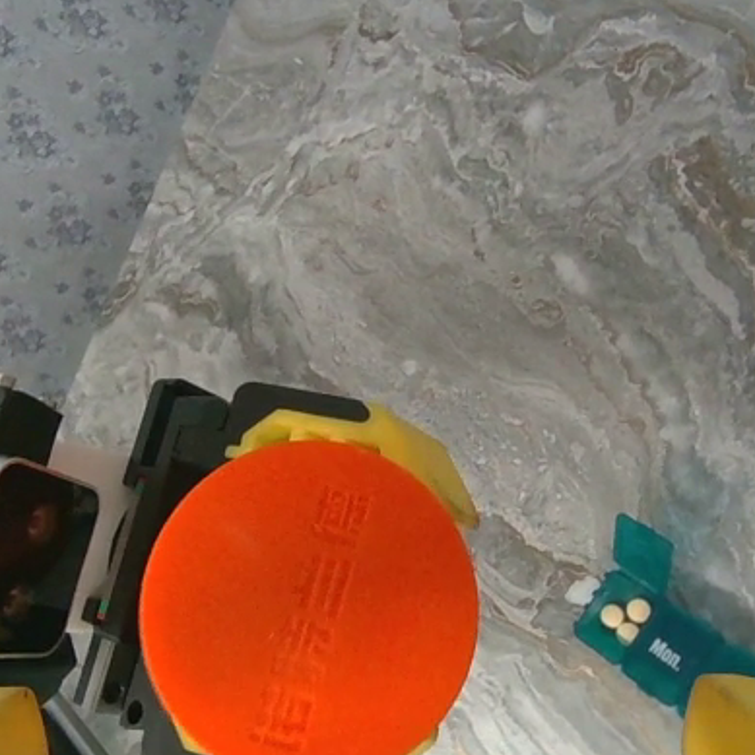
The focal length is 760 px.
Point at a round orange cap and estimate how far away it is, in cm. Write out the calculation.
Location: (307, 616)
Endpoints: (140, 615), (478, 615)
Apparent size = 478 - 140 = 338 px
Real size: about 4.9 cm
Distance from the camera = focal length * real size / apparent size = 760 * 4.9 / 338 = 11.0 cm
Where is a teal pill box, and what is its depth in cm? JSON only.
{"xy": [664, 635], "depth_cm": 33.9}
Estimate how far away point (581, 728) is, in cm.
37.5
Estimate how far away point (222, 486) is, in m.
0.113
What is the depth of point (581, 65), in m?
0.457
